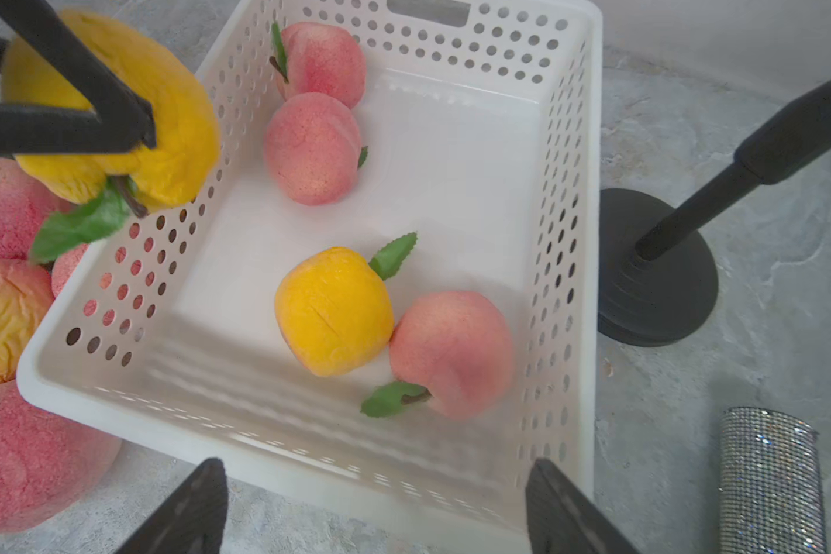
Q1. To line the pink peach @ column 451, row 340 up vertically with the glittery silver cylinder @ column 771, row 503 in the picture, must the pink peach slide to the right?
A1. yes

Q2. Scanning upward from the bottom edge of the image, which of the pink peach or the glittery silver cylinder @ column 771, row 503 do you hit last?
A2. the pink peach

Q3. In pixel coordinates, is x of the pink peach minus x of the glittery silver cylinder @ column 771, row 503 positive or negative?
A3. negative

